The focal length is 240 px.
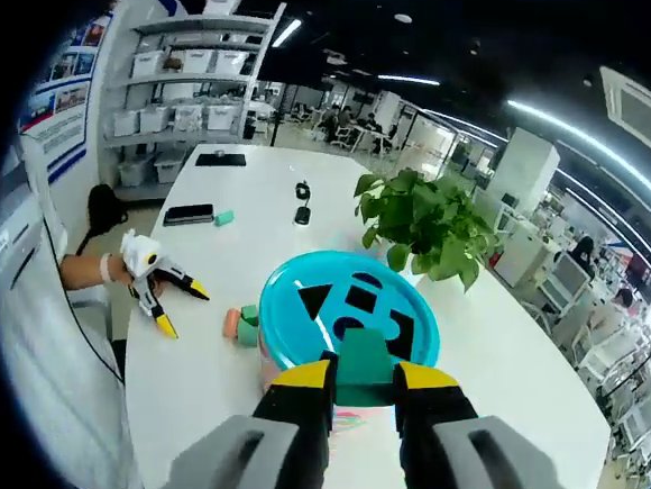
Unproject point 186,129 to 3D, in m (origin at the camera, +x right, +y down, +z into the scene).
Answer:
(-1.317, -1.061, 1.729)

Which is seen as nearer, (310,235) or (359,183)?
(359,183)

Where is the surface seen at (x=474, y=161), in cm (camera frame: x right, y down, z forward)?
(374.3, -223.1, 494.9)

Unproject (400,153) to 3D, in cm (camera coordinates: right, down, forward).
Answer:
(195.8, -250.2, 585.7)

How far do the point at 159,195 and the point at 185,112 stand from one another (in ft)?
2.708

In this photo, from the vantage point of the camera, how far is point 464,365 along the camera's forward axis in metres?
0.417

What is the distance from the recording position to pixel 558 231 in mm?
3220

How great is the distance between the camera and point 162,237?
0.538 meters

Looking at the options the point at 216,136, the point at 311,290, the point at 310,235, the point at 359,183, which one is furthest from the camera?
the point at 216,136

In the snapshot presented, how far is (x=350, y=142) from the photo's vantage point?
238.82 inches

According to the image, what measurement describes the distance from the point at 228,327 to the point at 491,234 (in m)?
0.569

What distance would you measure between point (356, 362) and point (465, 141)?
6641 millimetres

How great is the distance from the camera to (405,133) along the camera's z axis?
5.542m

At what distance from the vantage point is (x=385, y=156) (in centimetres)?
602.2

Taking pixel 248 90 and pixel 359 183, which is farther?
pixel 248 90

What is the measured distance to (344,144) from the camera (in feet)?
20.135

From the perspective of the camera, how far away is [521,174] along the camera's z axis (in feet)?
12.517

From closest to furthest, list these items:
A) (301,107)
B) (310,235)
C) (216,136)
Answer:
(310,235) < (216,136) < (301,107)

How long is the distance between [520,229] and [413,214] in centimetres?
302.7

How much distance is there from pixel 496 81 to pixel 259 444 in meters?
4.358

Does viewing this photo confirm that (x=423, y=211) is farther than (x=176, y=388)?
Yes

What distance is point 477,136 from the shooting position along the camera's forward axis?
15.334ft

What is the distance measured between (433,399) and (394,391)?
2.8 centimetres
